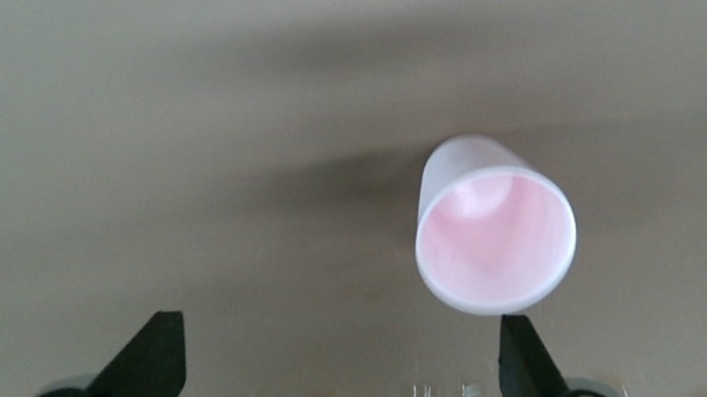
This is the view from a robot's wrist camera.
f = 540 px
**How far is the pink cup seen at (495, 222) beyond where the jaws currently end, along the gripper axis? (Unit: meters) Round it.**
0.17m

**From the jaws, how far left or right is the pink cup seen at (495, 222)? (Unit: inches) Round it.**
3in to the right

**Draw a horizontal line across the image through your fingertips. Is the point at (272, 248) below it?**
no

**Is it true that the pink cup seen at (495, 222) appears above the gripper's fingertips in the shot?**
yes

